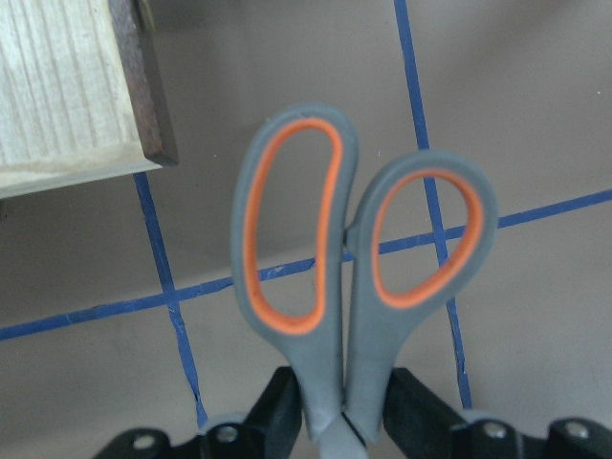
- Can you tell me which is farther away, the surface at (34, 198) or the surface at (68, 27)? Answer in JSON.
- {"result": "surface at (34, 198)"}
- Need to know the nearer one: the surface at (130, 37) or the surface at (292, 247). Answer in JSON.
- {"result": "surface at (130, 37)"}
- How far does the camera sit from the surface at (370, 31)? Report lengths in centimetres. Answer in JSON.
- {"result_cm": 36.9}
